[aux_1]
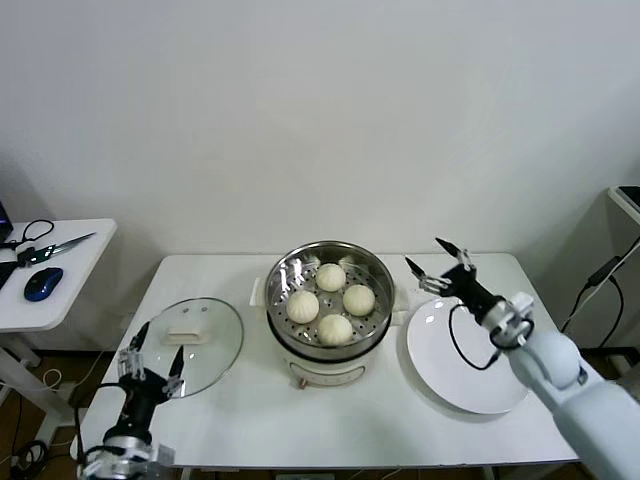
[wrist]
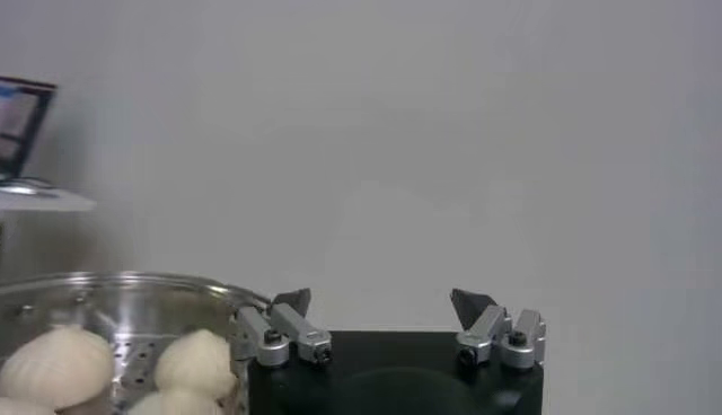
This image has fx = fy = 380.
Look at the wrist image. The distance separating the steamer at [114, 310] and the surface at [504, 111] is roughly 0.51 metres.
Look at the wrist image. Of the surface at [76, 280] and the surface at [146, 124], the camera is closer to the surface at [76, 280].
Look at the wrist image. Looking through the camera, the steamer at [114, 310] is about 0.40 metres away.
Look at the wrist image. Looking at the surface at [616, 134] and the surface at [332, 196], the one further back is the surface at [332, 196].
